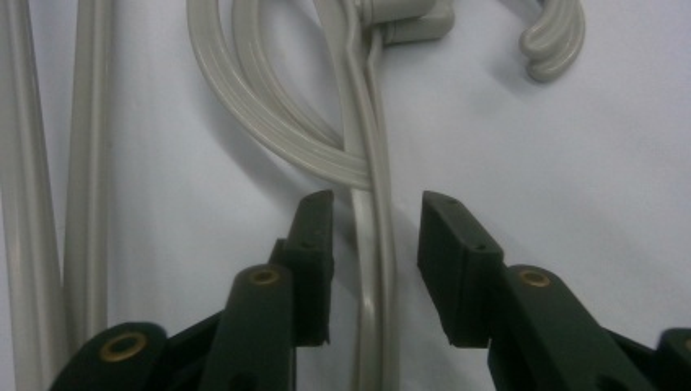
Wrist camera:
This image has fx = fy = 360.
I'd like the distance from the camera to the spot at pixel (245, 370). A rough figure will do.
Approx. 0.05m
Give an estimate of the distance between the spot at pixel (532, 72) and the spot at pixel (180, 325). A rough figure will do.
Approx. 0.15m
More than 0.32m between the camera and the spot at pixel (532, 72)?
Nope
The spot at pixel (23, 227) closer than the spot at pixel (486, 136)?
Yep
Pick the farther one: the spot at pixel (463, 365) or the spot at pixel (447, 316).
The spot at pixel (463, 365)
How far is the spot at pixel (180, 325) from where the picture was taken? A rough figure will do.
Approx. 0.11m
